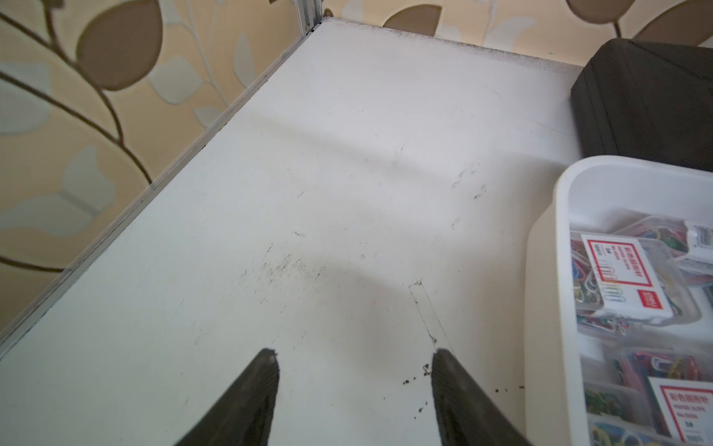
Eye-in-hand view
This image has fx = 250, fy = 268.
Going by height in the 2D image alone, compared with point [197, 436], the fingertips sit higher.
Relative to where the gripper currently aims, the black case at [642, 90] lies 10.4 in to the right and 3.4 in up.
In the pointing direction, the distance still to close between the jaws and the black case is 7.6 in.
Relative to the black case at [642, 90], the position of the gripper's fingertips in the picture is lower.
